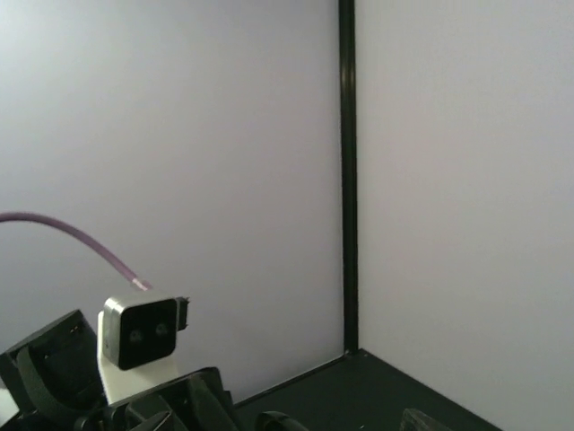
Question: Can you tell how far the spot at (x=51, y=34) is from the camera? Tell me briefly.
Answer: In this image, the depth of the spot at (x=51, y=34) is roughly 59.4 cm.

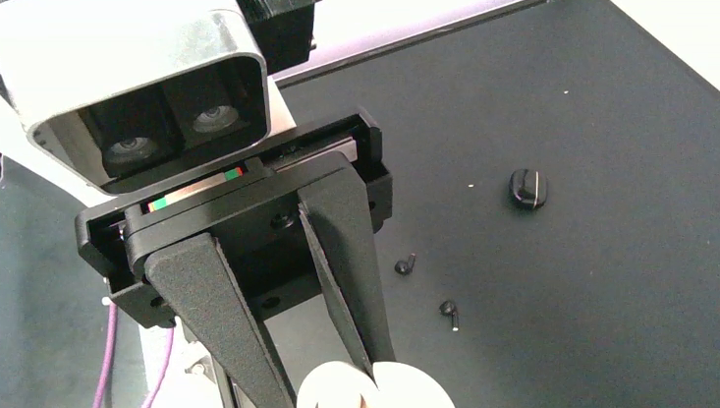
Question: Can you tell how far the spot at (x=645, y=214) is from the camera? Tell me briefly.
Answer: In this image, the depth of the spot at (x=645, y=214) is roughly 52.7 cm.

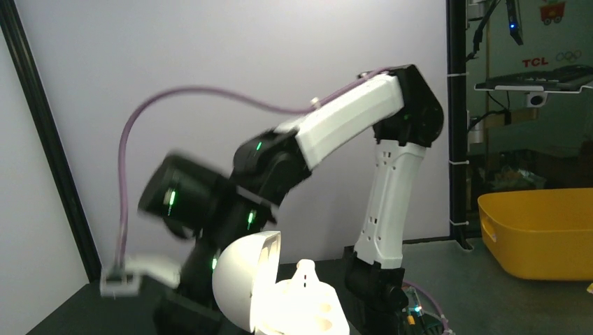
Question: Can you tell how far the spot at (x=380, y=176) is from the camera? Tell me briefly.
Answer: In this image, the depth of the spot at (x=380, y=176) is roughly 45.8 cm.

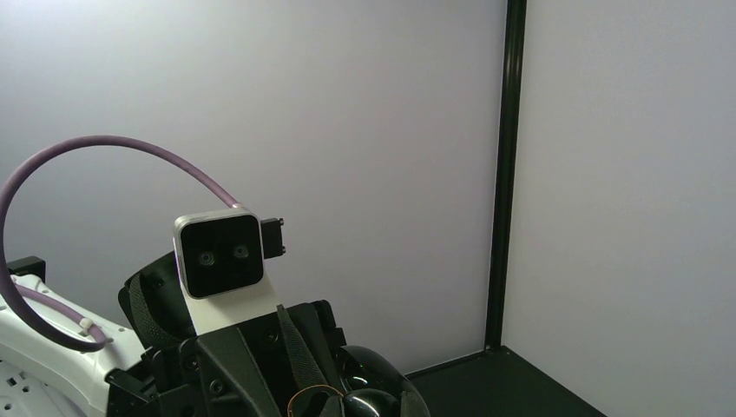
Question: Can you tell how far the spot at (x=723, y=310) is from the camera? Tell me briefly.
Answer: In this image, the depth of the spot at (x=723, y=310) is roughly 51.9 cm.

